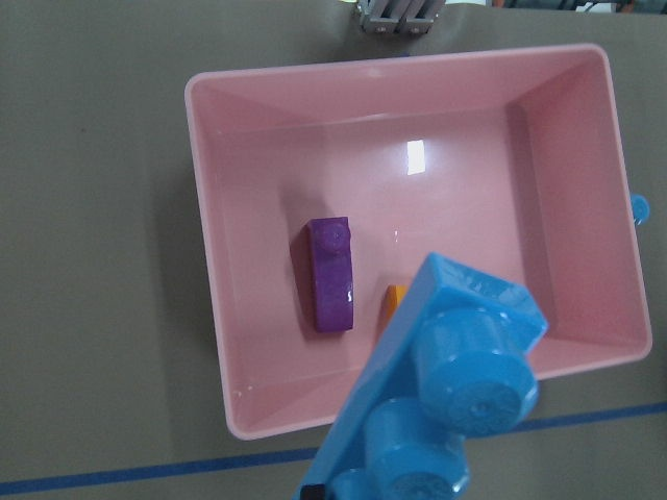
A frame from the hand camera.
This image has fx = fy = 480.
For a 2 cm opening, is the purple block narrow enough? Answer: Nope.
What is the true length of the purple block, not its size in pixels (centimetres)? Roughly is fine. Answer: 9 cm.
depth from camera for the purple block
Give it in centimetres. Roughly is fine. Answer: 39 cm.
